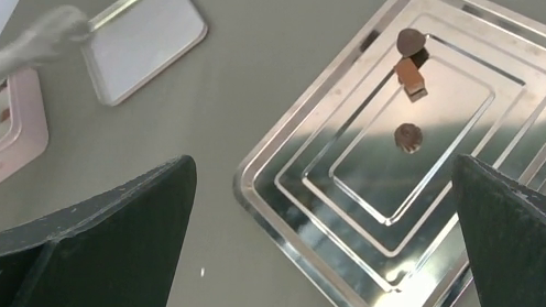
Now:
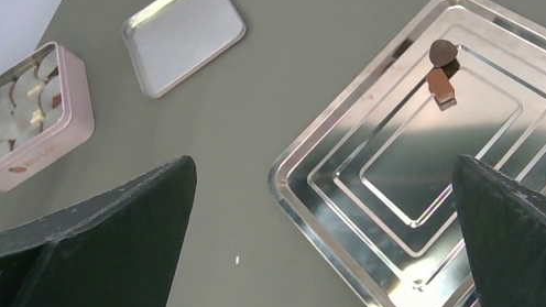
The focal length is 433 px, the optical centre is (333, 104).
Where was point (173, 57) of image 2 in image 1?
[131, 63]
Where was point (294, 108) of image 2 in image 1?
[259, 108]
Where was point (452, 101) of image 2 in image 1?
[423, 91]
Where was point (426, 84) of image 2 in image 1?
[395, 75]
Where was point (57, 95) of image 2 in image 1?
[6, 108]
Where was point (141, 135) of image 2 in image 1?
[98, 146]
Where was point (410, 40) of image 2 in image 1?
[376, 31]
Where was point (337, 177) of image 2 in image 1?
[306, 177]
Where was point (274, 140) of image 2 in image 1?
[239, 142]
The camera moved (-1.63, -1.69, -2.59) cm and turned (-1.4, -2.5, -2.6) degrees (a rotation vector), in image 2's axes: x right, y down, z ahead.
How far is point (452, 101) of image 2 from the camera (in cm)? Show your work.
Same point in image 1: (423, 91)
Lens distortion: small
Without the rotation = (423, 91) rotated by (1.4, 2.5, 2.6) degrees = (444, 85)
Parallax in y = 85 − 101 = -16 px
Pixels from centre = 85 − 104 = -19 px
Depth = (focal length × move down − pixels from centre × move ahead) / parallax = (433 × (-1.69) − (-19) × (-2.59)) / (-16) = (-731.77 − 49.21) / (-16) = -780.98 / (-16) = 48.8 cm
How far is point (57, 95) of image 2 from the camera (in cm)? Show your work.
Same point in image 1: (6, 108)
Lens distortion: small
Without the rotation = (6, 108) rotated by (1.4, 2.5, 2.6) degrees = (35, 83)
Parallax in x = 35 − 57 = -22 px
Pixels from centre = 35 − 333 = -298 px
Depth = (focal length × move right − pixels from centre × move ahead) / parallax = (433 × (-1.63) − (-298) × (-2.59)) / (-22) = (-705.79 − 771.82) / (-22) = -1477.61 / (-22) = 67.2 cm
